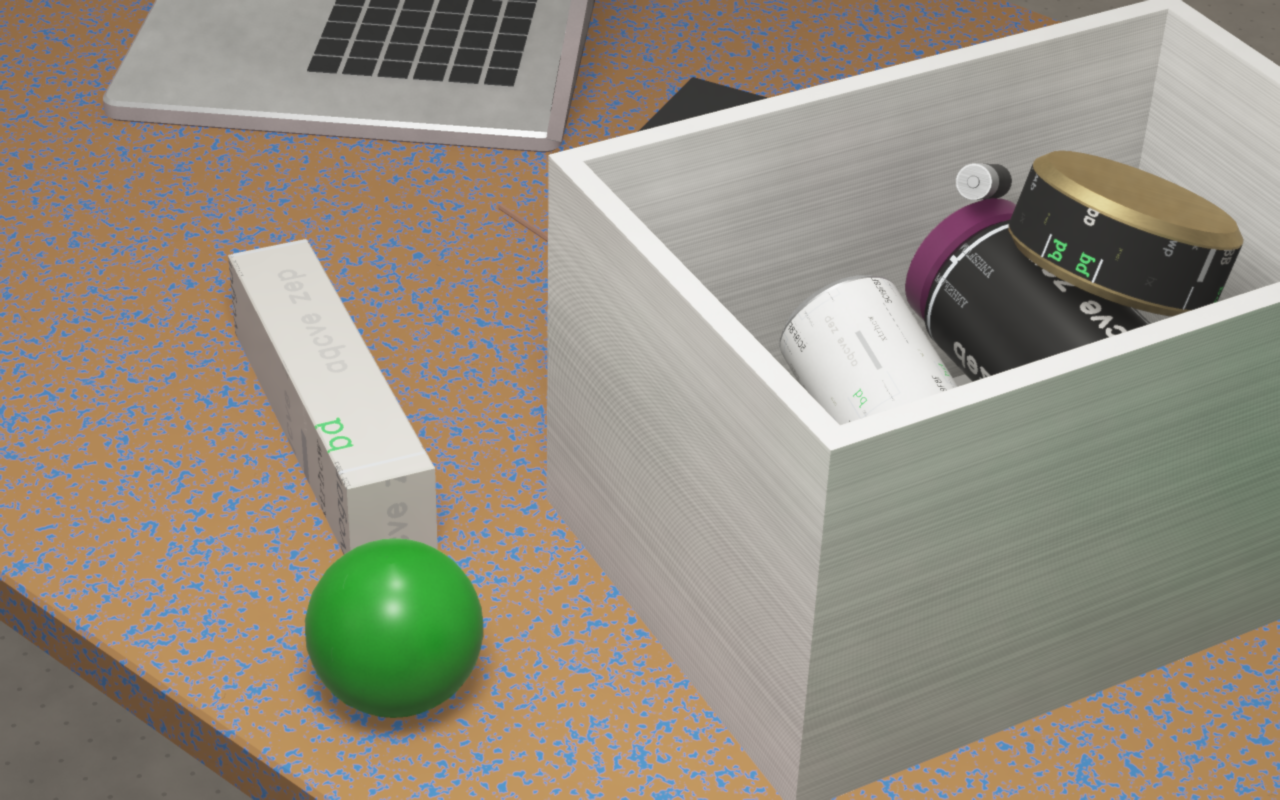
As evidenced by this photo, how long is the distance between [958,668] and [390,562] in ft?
0.692

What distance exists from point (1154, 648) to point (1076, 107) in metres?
0.240

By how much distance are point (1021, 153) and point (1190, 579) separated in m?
0.209

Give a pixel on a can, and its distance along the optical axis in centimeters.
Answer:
(1124,233), 86.3 centimeters

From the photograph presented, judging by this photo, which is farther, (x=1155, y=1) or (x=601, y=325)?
(x=1155, y=1)

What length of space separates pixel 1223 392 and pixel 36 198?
2.008 ft

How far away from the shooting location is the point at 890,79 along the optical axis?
945 millimetres

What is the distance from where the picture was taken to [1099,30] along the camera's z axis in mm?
987

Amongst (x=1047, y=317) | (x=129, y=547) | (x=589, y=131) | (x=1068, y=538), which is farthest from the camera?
(x=589, y=131)

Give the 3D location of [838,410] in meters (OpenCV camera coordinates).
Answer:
(0.077, 0.004, 0.913)

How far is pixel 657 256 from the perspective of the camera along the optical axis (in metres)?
0.839

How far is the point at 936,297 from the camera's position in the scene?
940 millimetres

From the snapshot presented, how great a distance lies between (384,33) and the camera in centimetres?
128.5

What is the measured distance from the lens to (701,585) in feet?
2.871

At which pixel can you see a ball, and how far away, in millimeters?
(394, 628), 848 millimeters

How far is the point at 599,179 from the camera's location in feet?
2.884

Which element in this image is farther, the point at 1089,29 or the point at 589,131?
the point at 589,131

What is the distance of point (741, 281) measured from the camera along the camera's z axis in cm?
96.6

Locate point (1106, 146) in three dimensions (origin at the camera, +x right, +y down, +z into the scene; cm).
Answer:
(20.4, -11.1, 103.0)
